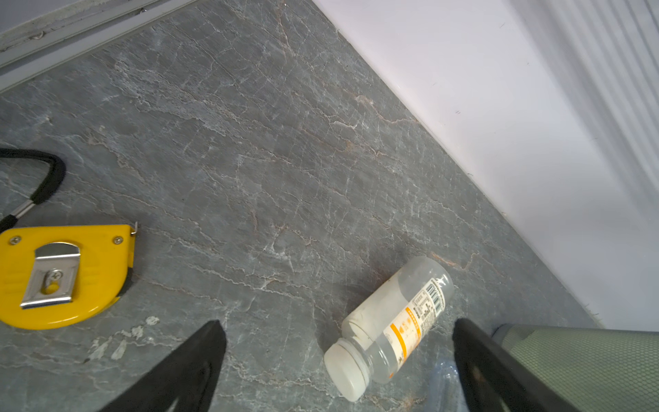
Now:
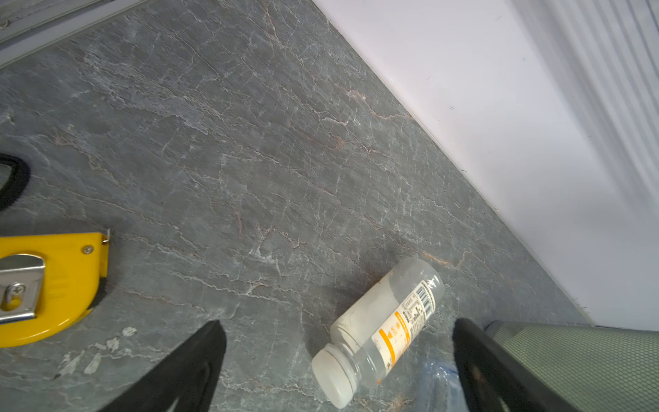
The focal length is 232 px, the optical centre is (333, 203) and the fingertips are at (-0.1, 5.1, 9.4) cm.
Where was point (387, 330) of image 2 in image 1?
[399, 325]
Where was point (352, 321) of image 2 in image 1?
[364, 316]
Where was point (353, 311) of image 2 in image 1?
[363, 307]
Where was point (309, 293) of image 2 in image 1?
[321, 289]
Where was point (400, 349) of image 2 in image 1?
[412, 345]
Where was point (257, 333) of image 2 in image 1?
[272, 326]
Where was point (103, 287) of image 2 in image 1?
[130, 276]
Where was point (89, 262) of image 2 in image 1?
[119, 252]
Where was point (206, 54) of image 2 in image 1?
[224, 61]
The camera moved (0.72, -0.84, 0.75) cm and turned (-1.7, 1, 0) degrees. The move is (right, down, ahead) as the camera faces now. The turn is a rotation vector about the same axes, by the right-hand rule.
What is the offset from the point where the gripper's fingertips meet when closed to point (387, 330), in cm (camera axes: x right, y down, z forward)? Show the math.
In image 1: (399, 325)
Lens distortion: small
Without the rotation = (399, 325) rotated by (1.7, -1, 0) degrees = (394, 316)
Disparity in y = 316 − 330 = -14 px
Pixels from centre = 316 − 203 = 113 px
Depth = (focal length × move down − pixels from centre × move ahead) ÷ disparity = (232 × (-0.84) − 113 × 0.75) ÷ (-14) = (-194.88 − 84.75) ÷ (-14) = -279.63 ÷ (-14) = 20.0 cm
Right of the camera ≈ 4.7 cm
Down from the camera ≈ 10.3 cm
From the fingertips = (right, down, depth) − fingertips = (4.7, 10.3, 20.0) − (-0.1, 5.1, 9.4) = (4.8, 5.2, 10.6) cm
If I closed now, would that point be between the fingertips? no
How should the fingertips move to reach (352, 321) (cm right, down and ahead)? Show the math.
In image 1: (364, 316)
Lens distortion: small
Without the rotation = (364, 316) rotated by (1.7, -1, 0) degrees = (359, 307)
Disparity in y = 307 − 321 = -14 px
Pixels from centre = 307 − 203 = 104 px
Depth = (focal length × move down − pixels from centre × move ahead) ÷ disparity = (232 × (-0.84) − 104 × 0.75) ÷ (-14) = (-194.88 − 78) ÷ (-14) = -272.88 ÷ (-14) = 19.5 cm
Right of the camera ≈ 1.6 cm
Down from the camera ≈ 9.3 cm
From the fingertips = (right, down, depth) − fingertips = (1.6, 9.3, 19.5) − (-0.1, 5.1, 9.4) = (1.7, 4.2, 10.1) cm
If I closed now, would that point be between the fingertips? no
